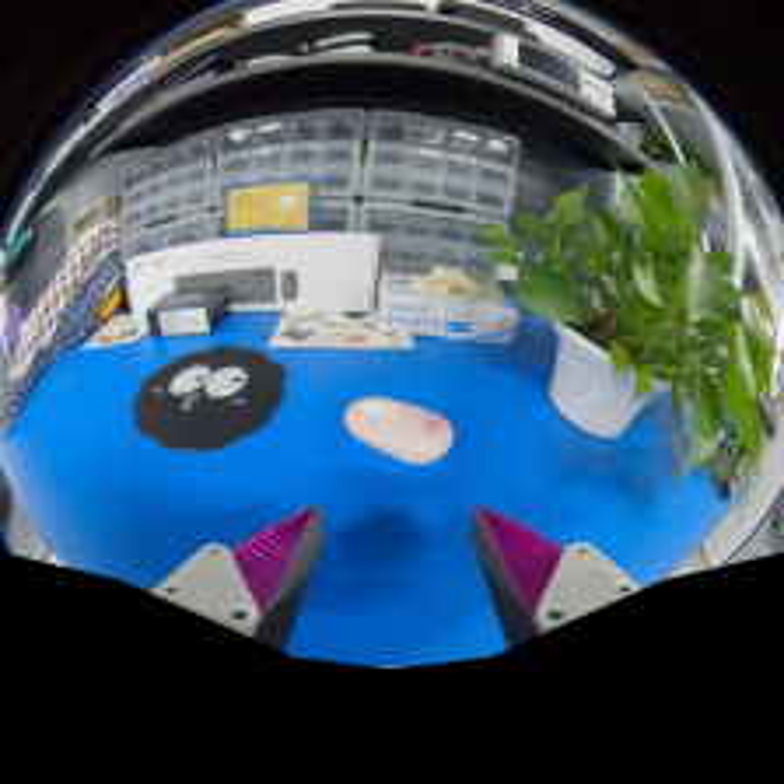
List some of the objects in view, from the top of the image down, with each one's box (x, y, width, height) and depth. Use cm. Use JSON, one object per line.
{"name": "clear plastic drawer cabinet", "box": [364, 112, 154, 105], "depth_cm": 42.4}
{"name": "yellow card", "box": [228, 182, 84, 52], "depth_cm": 40.3}
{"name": "clear plastic drawer cabinet", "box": [214, 200, 143, 38], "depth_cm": 47.6}
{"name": "clear plastic drawer cabinet", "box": [360, 203, 137, 81], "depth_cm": 52.0}
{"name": "clear plastic drawer cabinet", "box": [122, 214, 92, 45], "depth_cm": 44.5}
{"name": "white keyboard box", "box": [126, 231, 252, 87], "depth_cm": 46.6}
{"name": "blue white glove box", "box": [378, 273, 140, 70], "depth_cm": 44.6}
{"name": "small black box", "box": [147, 287, 84, 49], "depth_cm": 40.2}
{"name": "sticker sheet", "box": [270, 312, 146, 38], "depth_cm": 46.3}
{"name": "pink computer mouse", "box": [343, 396, 112, 70], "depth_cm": 26.1}

